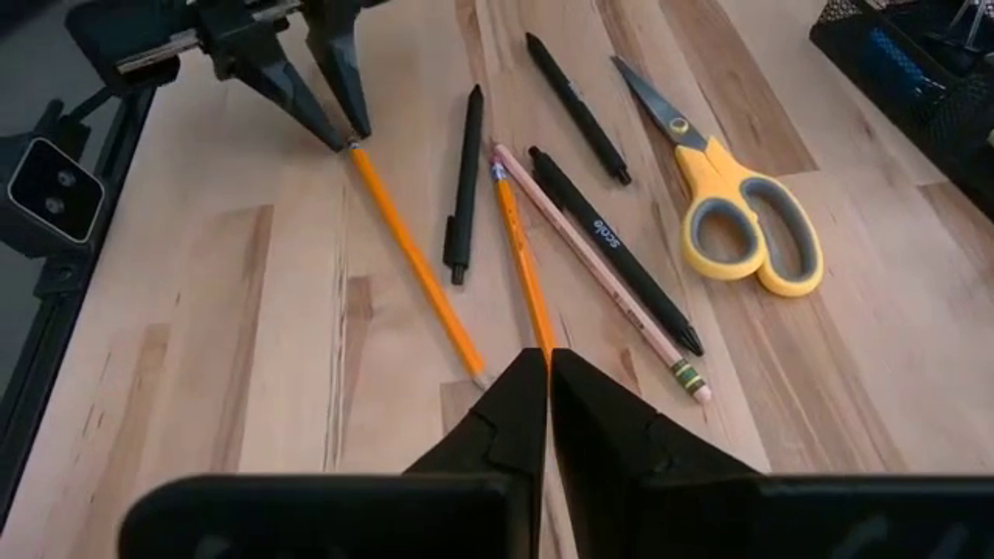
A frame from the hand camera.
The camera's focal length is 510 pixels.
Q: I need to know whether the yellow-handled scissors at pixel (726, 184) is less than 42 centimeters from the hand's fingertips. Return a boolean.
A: True
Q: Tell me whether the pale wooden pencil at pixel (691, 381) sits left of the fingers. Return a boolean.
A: False
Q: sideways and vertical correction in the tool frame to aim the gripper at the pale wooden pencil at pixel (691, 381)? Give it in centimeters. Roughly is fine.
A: 7 centimeters right; 6 centimeters down.
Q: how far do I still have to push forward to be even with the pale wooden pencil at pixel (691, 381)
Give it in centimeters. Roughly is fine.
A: 9 centimeters.
